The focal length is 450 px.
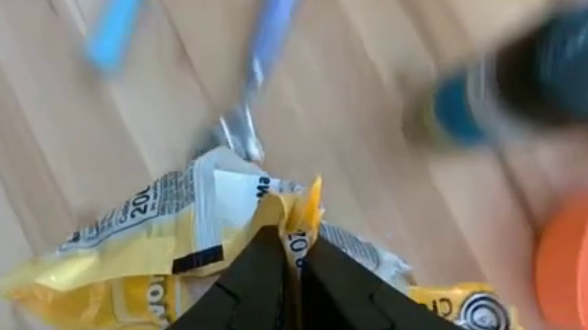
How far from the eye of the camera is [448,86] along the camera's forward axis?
0.205m

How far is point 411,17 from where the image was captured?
25.7 cm

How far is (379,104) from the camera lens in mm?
250

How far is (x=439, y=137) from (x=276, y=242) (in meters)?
0.158

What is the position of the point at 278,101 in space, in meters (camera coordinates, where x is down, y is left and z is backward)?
(-0.034, 0.009, -0.242)

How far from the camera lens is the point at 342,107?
0.247m

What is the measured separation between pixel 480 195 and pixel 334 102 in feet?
0.310

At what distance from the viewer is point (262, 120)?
0.788 feet

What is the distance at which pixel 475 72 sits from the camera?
182 mm

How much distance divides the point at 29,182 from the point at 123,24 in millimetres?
96

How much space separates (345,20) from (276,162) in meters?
0.087

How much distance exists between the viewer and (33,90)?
0.226 metres

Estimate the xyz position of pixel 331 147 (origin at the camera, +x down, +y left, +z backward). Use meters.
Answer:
(-0.010, -0.019, -0.245)

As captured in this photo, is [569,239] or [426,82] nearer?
[569,239]

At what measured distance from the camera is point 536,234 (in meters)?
0.257

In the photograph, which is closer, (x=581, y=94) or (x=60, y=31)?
(x=581, y=94)

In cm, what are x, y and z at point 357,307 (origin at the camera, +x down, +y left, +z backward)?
(2.1, -0.9, -6.7)

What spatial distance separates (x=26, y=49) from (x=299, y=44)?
0.477 feet

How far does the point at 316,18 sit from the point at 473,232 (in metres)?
0.144

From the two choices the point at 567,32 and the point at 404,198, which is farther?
the point at 404,198

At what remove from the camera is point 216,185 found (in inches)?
4.66

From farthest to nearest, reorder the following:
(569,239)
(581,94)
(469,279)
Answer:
1. (469,279)
2. (569,239)
3. (581,94)

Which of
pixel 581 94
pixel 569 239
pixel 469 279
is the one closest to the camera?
pixel 581 94
